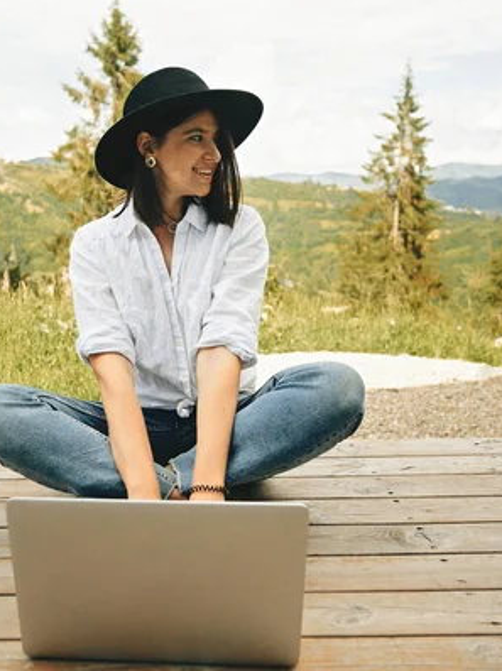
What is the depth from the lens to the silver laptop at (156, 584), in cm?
104.3
